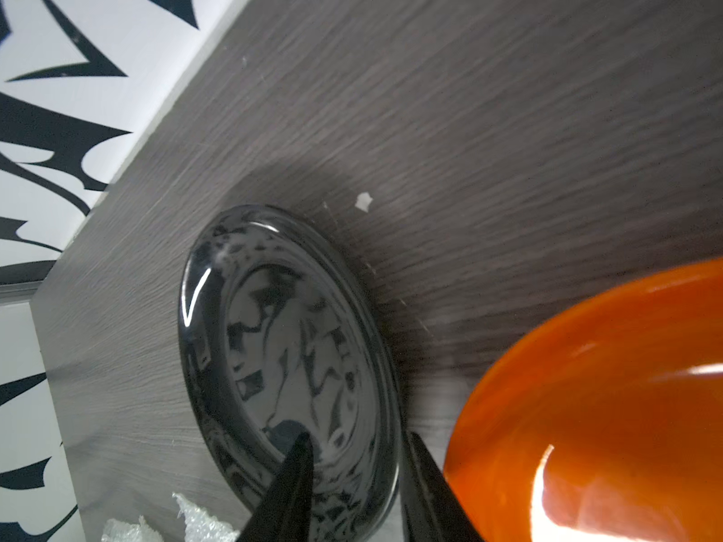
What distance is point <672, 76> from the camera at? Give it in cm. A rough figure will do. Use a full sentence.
Point <672, 76> is at a depth of 7 cm.

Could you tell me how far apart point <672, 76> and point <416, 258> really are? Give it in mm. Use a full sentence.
The 3D distance between point <672, 76> and point <416, 258> comes to 80 mm.

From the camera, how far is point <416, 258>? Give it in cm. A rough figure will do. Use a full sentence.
From the viewpoint of this photo, point <416, 258> is 12 cm away.

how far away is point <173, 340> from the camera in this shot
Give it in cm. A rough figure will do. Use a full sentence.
Point <173, 340> lies at roughly 26 cm from the camera.

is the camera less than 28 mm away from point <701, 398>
no

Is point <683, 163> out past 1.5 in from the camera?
yes

